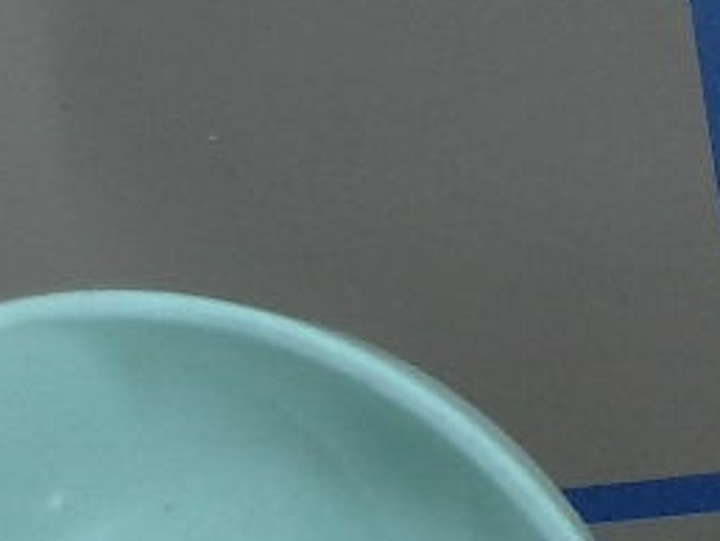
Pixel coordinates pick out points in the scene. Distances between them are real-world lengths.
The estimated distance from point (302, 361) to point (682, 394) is 17 centimetres.
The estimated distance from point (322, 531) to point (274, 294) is 17 centimetres.
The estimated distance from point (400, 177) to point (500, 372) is 6 centimetres.
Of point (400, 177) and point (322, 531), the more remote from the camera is point (400, 177).
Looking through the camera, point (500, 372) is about 35 centimetres away.
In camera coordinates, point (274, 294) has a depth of 37 centimetres.
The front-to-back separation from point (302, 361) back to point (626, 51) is 14 centimetres.
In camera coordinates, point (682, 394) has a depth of 33 centimetres.
